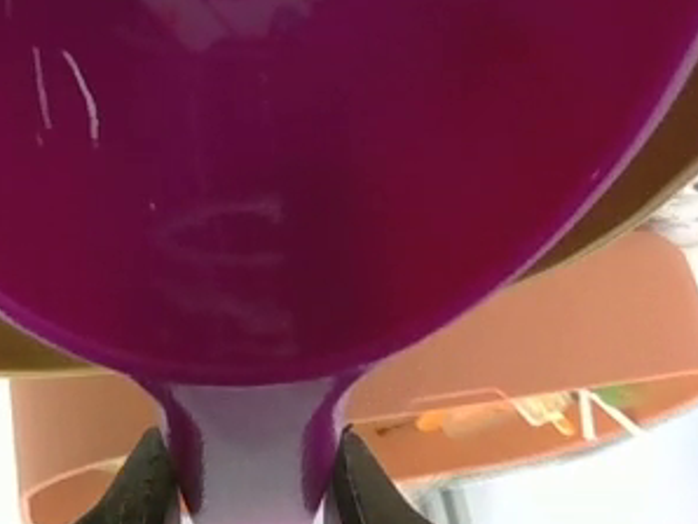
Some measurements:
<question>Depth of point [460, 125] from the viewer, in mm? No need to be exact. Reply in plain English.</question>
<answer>Measured from the camera, point [460, 125] is 77 mm away.</answer>
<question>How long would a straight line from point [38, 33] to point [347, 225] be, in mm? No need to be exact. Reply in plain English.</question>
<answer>Straight-line distance, point [38, 33] to point [347, 225]: 30 mm.</answer>
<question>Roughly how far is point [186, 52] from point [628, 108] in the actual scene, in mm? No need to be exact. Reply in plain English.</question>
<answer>In the real scene, point [186, 52] and point [628, 108] are separated by 36 mm, point to point.</answer>
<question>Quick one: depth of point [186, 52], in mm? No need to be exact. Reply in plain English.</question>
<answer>The distance from the camera to point [186, 52] is 79 mm.</answer>
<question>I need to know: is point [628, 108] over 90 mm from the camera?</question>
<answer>no</answer>
